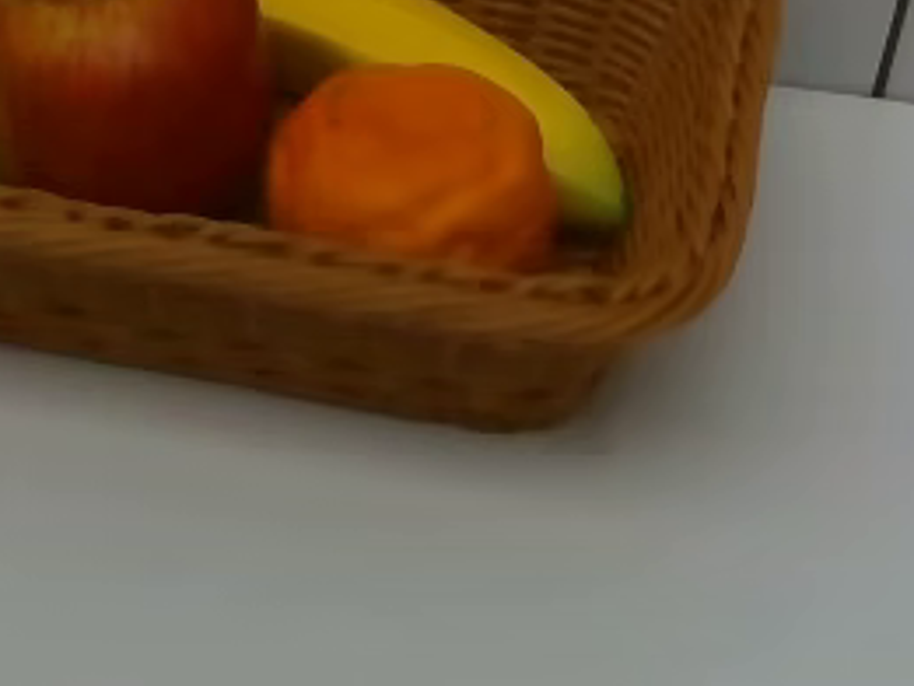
Question: To push the apple off the nearer of the photo's left and right edges, which side of it do I poke, right or left?
Answer: Right.

Question: With a horizontal ruler's zero at the left edge of the photo, which has the larger reading, the apple or the orange seen at (x=418, y=159)?
Answer: The orange.

